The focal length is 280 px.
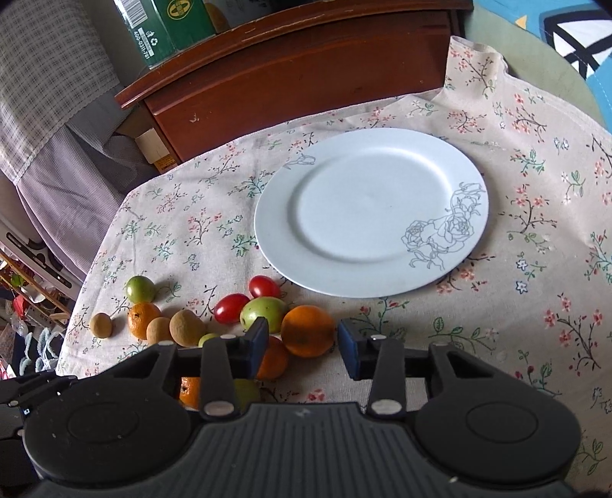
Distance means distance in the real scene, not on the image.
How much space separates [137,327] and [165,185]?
26.3cm

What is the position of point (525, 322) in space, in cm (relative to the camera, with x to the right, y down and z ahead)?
(14.1, 4.1, 13.6)

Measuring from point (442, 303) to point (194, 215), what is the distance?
0.925 ft

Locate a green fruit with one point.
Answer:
(264, 312)

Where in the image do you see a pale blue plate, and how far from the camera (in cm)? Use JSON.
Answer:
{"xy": [367, 215], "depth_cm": 23.0}

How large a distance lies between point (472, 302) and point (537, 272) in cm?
5.7

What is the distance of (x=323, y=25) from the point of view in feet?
0.820

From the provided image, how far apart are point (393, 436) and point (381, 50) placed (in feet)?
1.242

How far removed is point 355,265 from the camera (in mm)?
199

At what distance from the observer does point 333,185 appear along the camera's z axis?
26.5 cm

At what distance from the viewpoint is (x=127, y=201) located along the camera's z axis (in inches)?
16.06

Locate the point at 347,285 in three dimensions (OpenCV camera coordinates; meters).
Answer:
(0.030, 0.019, 0.187)

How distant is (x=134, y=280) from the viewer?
243 mm

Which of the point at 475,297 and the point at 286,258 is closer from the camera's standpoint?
the point at 475,297

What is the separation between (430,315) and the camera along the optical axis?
16.4 cm

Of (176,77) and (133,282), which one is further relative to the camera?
(176,77)

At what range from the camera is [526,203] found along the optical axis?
0.615 ft

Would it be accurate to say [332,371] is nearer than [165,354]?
No

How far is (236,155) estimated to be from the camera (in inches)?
14.37
